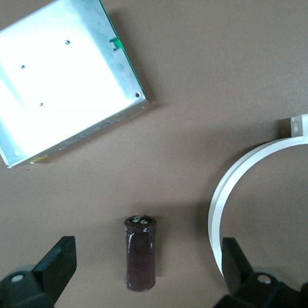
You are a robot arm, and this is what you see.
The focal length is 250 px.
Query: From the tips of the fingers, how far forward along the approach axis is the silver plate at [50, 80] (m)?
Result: ~0.045 meters
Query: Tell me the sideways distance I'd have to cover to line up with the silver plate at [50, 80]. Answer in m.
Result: left: 0.081 meters
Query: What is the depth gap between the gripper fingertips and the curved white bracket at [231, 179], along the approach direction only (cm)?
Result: ~5.0 centimeters
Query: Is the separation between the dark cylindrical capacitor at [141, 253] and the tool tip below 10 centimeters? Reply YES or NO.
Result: YES
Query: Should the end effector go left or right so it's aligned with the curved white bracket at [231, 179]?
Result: right
